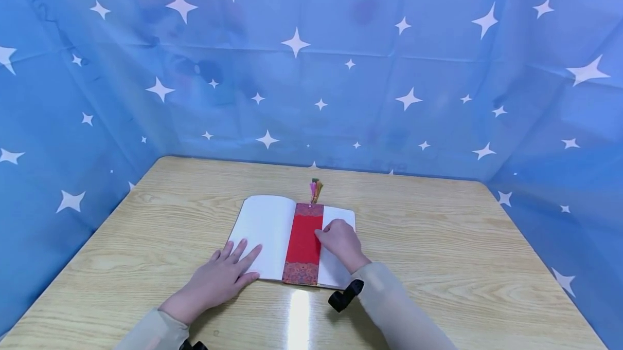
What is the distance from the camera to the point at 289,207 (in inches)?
23.55

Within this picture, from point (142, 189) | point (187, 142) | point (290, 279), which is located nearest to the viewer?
point (290, 279)

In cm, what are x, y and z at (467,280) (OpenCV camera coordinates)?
(32.1, 24.1, 50.8)

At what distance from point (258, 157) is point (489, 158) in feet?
2.19

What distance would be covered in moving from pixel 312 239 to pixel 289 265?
7.7cm

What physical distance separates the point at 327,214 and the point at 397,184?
257mm

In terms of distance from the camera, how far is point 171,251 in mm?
495

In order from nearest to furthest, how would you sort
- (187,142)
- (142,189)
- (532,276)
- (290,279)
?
(290,279) < (532,276) < (142,189) < (187,142)

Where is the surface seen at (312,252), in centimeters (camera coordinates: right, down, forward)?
(0.3, 17.8, 50.3)

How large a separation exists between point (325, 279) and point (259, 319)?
135 millimetres

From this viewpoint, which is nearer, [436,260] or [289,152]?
[436,260]

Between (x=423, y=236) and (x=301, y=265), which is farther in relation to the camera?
(x=423, y=236)

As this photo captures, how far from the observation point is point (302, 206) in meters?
0.60

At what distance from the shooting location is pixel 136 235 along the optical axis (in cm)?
51.7

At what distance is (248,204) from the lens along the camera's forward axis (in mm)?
604

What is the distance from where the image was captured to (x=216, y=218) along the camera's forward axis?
573mm

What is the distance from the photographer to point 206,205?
1.967 feet

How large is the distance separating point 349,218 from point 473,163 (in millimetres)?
440

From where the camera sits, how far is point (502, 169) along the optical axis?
68.0 cm

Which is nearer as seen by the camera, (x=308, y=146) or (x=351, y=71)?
(x=351, y=71)

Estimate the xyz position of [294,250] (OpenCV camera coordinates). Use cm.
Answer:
(-3.5, 17.6, 50.8)

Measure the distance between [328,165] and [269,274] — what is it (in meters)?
0.40

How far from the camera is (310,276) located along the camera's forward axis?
1.524 feet
